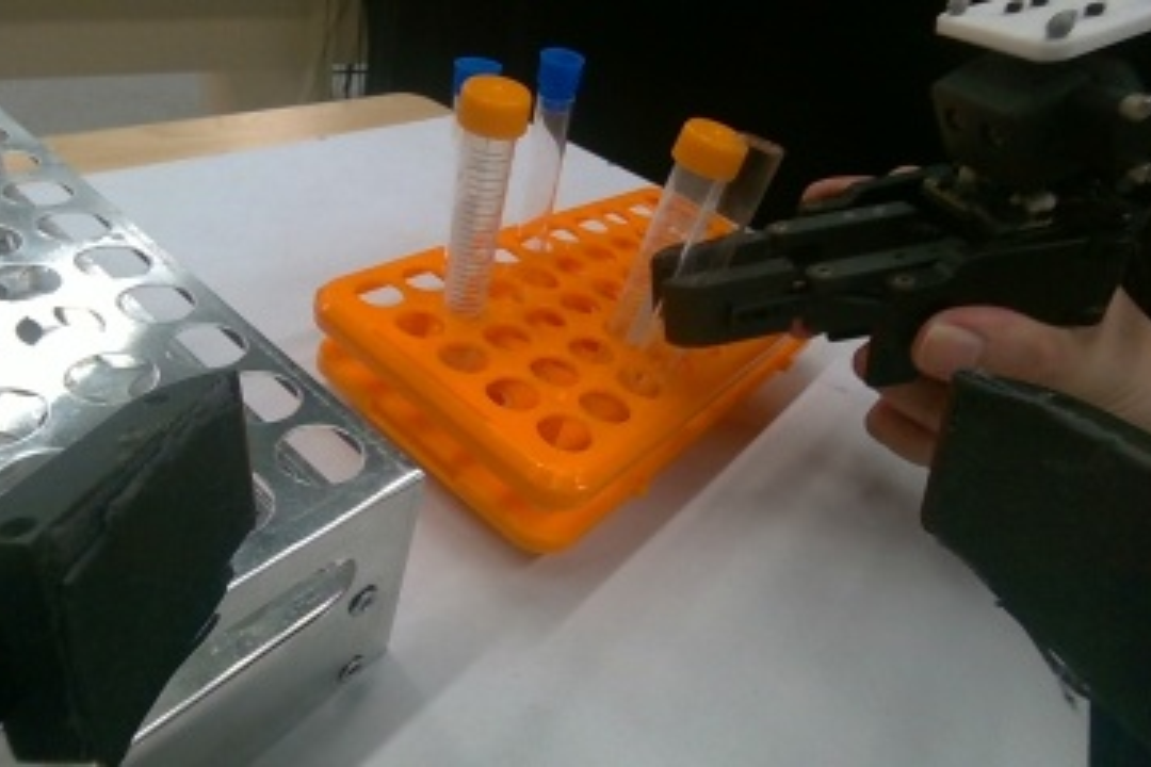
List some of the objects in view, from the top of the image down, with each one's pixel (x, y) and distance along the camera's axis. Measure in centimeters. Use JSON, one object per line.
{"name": "blue-capped test tube", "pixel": [474, 65], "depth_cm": 23.9}
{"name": "blue-capped test tube", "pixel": [561, 68], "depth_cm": 25.5}
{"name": "blue-capped test tube", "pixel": [493, 113], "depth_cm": 20.0}
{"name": "clear glass tube", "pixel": [545, 151], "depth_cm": 27.8}
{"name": "orange test tube rack", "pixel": [529, 410], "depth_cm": 22.1}

